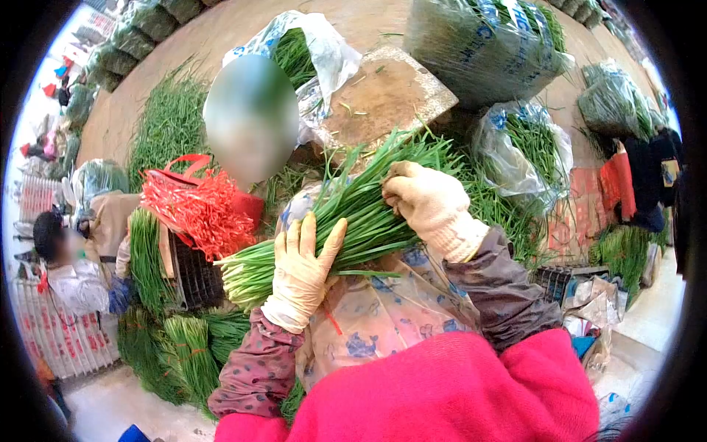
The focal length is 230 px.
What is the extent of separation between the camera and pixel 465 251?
0.24 meters

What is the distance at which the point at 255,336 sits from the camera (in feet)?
0.90

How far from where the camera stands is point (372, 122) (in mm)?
598

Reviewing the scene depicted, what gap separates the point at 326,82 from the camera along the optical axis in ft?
1.91

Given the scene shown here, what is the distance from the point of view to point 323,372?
0.960ft

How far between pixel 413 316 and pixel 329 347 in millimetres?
135

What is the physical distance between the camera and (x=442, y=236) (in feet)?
0.81

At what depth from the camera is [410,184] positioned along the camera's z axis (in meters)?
0.26

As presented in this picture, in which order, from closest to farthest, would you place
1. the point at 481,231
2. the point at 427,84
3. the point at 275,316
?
1. the point at 481,231
2. the point at 275,316
3. the point at 427,84

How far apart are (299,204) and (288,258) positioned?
144 mm

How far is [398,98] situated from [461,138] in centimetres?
34.2

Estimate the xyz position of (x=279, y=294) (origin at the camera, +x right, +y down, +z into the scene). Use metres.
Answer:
(-0.096, 0.101, 0.302)

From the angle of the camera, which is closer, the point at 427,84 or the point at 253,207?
the point at 427,84

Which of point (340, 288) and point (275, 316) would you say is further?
point (340, 288)

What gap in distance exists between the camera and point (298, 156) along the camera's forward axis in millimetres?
890

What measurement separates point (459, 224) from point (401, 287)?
6.65 inches

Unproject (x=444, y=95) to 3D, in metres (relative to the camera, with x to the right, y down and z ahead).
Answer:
(0.305, -0.400, 0.575)

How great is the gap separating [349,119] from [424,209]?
1.519ft

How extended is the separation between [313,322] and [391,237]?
190mm

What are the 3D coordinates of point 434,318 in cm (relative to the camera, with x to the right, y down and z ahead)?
(12.9, 14.1, 29.4)

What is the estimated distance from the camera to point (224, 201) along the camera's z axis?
1.563ft

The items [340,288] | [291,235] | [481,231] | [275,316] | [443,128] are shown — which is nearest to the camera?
[481,231]

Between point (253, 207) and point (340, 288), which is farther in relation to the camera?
point (253, 207)
